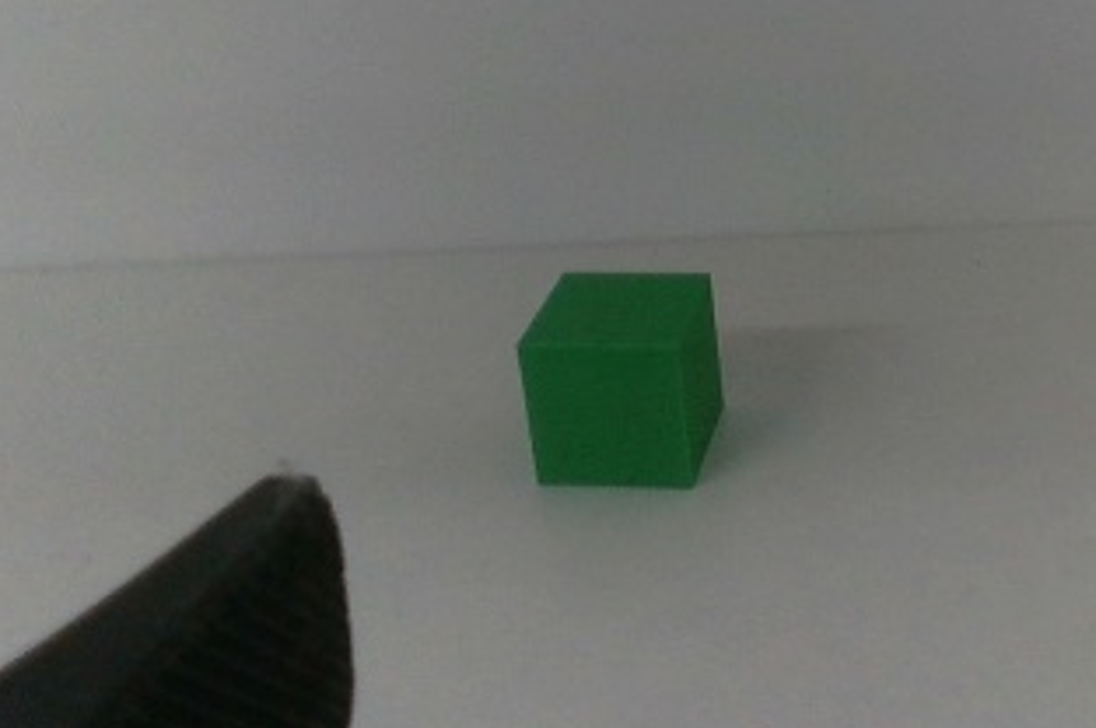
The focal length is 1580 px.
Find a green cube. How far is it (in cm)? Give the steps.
Position in the image: (621, 379)
Edges: (621, 274), (621, 488)
Span in pixels = 488 − 274 = 214 px
True span ≈ 6.7 cm
Depth = focal length × true span / span in pixels = 1580 × 6.7 / 214 = 49.5 cm
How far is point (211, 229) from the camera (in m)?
0.676
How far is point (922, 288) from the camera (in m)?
0.608
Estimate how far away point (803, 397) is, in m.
0.544
